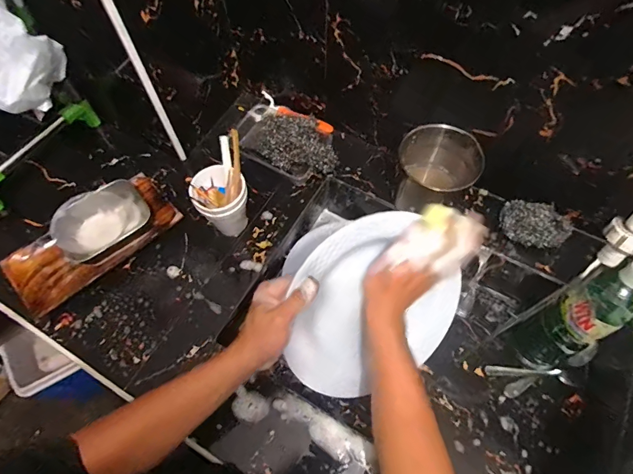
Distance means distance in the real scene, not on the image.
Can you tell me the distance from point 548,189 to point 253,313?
1.720ft

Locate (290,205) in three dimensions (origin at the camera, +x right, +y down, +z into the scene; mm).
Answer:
(-45, -56, 659)

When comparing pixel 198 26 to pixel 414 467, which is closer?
pixel 414 467

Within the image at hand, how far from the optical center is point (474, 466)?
54.1 centimetres

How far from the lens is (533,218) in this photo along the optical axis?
1.938 ft

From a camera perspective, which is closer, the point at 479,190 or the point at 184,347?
the point at 184,347

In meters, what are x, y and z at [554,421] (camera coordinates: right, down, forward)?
(0.361, 0.281, 0.576)

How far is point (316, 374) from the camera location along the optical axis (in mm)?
480

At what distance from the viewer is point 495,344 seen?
0.648 m

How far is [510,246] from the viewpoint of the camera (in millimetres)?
618

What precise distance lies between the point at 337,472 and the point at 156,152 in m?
0.610

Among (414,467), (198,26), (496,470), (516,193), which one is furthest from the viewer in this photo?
(516,193)

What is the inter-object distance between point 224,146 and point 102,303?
30.2 cm

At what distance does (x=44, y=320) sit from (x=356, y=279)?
1.518ft

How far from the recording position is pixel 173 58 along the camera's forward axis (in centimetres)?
58.6

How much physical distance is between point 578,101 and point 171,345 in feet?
2.314

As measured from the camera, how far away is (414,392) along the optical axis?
16.27 inches

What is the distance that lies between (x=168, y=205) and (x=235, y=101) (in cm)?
27.1

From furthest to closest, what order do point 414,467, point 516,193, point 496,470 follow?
point 516,193 → point 496,470 → point 414,467

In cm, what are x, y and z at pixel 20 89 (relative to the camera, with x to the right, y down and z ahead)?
(-34.8, -17.4, 44.6)

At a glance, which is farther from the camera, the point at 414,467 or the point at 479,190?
the point at 479,190

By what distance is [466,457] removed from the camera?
0.547 metres

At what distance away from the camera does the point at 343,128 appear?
0.722m
